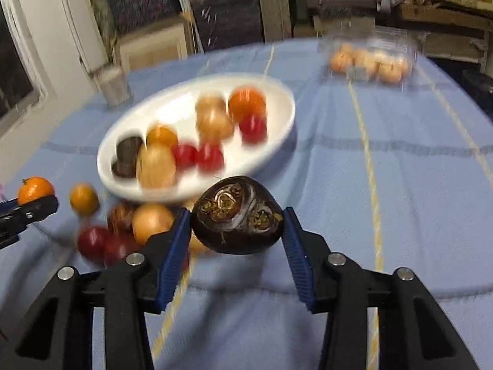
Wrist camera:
To centre the plate at column 172, row 105, which direction would be productive to pan, left or right? left
Which side, right or left, should the arm veer to deliberately nudge the plate at column 172, row 105? left
